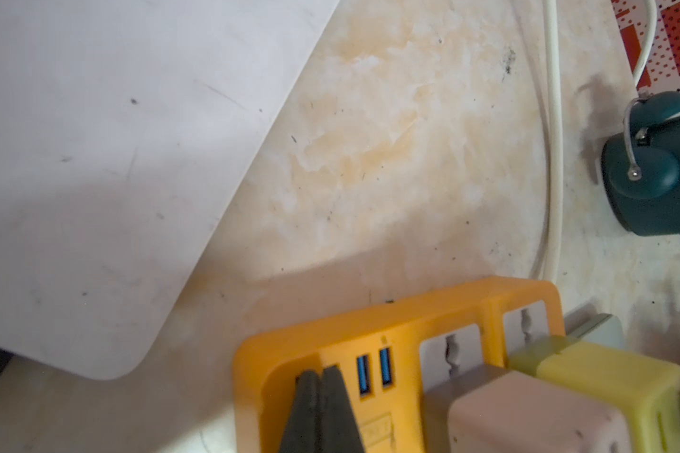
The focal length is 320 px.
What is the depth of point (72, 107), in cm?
9.1
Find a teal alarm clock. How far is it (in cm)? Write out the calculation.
Pixel: (672, 166)
Edge pixels: (667, 92), (677, 233)
Span in pixels = sqrt((677 - 667)^2 + (233 - 92)^2) = 141 px
Real span: about 9.8 cm
Distance = focal length * real span / span in pixels = 320 * 9.8 / 141 = 22.2 cm
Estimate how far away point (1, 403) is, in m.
0.088
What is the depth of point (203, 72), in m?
0.109
